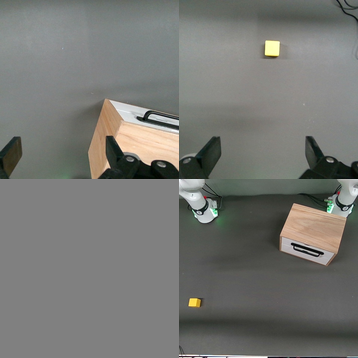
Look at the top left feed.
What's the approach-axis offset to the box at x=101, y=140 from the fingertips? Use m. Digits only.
0.317
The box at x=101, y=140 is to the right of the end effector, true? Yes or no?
yes
